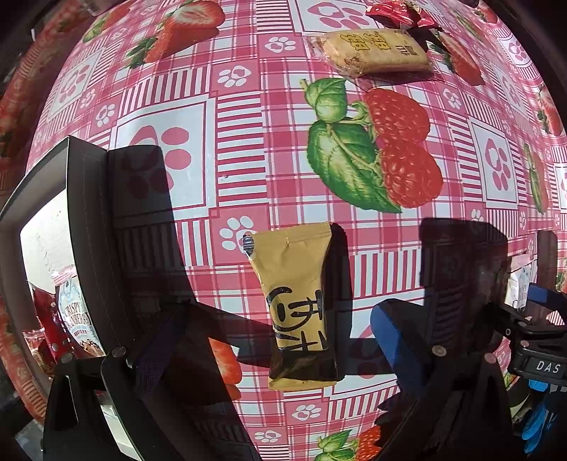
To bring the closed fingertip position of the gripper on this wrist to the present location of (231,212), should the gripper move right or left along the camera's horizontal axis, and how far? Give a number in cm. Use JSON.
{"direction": "left", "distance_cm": 2.2}

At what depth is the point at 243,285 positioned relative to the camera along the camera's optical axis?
10.4 cm

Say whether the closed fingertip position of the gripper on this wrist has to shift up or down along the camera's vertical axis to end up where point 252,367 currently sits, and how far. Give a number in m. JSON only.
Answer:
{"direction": "down", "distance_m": 0.036}

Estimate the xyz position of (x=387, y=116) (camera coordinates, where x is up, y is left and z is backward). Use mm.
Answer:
(69, -59, -95)

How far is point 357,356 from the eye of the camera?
10.7cm

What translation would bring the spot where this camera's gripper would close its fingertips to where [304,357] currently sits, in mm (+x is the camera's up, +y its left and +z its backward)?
(-20, -12, 38)

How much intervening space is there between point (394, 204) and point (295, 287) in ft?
0.216

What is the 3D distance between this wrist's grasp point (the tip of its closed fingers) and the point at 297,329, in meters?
0.040

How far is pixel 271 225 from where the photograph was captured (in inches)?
3.98

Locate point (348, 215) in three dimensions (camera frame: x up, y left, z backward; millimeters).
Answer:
(12, -34, -101)

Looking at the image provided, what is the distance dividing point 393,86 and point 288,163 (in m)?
0.085

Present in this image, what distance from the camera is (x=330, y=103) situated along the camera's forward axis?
9.6 centimetres

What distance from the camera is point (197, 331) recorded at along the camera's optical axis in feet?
0.347

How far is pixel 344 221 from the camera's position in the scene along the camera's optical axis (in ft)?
0.332

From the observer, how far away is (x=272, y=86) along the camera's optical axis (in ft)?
0.311

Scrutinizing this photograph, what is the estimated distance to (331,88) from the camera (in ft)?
0.312

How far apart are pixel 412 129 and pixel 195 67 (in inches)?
5.17

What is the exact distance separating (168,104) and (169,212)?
6.4 centimetres

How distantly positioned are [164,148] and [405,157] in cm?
12.8

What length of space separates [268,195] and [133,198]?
7.5 cm

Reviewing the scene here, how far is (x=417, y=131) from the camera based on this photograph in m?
0.095

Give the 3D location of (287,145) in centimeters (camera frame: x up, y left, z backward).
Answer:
(4.6, -0.4, -9.8)
